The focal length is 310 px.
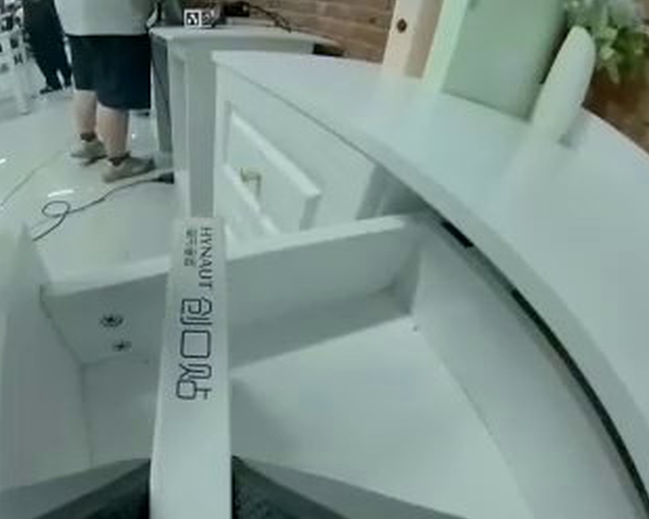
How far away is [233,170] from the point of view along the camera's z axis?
50.8 cm

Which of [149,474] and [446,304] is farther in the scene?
[446,304]

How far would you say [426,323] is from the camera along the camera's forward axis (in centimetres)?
28.1

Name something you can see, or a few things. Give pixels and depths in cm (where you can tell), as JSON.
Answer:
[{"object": "stick packet", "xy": [193, 329]}, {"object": "open drawer", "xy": [407, 413], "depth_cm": 22.9}]

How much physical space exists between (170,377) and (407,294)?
24.1 cm

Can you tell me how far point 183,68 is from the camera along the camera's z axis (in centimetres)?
97.3

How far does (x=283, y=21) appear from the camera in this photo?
135.7 cm

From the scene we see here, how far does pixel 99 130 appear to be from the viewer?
1221mm

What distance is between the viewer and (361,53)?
1.079 metres

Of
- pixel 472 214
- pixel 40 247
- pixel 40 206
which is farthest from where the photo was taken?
pixel 40 206

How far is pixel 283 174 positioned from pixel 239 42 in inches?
32.51

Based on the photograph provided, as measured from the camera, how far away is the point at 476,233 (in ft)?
0.630

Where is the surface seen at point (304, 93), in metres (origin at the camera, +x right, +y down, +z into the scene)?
(-0.012, -0.168, 0.319)

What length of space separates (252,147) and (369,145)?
0.732 ft

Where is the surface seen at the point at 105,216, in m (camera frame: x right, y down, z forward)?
(-0.903, -0.218, 1.134)

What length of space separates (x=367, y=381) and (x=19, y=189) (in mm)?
1833

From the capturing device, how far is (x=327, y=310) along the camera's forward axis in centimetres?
27.4

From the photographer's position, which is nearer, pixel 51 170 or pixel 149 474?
pixel 149 474
